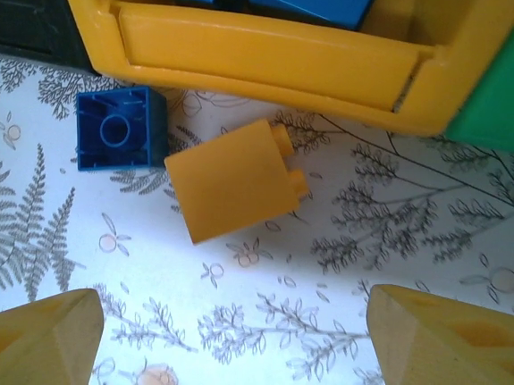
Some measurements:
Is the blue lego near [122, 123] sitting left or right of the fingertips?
Left.
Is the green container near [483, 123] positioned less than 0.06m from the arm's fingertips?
No.
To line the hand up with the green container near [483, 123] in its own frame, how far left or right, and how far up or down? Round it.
0.07m right and 0.04m up.
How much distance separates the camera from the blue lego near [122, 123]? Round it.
0.14m.
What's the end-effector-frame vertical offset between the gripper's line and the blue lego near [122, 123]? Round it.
0.03m up.
